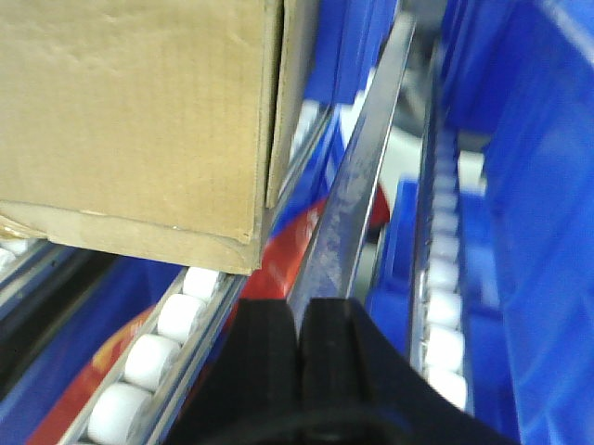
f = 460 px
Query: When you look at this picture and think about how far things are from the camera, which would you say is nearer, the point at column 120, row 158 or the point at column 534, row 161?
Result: point at column 120, row 158
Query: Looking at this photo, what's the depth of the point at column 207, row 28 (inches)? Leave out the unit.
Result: 8.8
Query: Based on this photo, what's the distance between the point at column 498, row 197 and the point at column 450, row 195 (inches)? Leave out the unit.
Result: 1.7
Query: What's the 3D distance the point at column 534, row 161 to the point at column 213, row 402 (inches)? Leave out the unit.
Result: 13.9
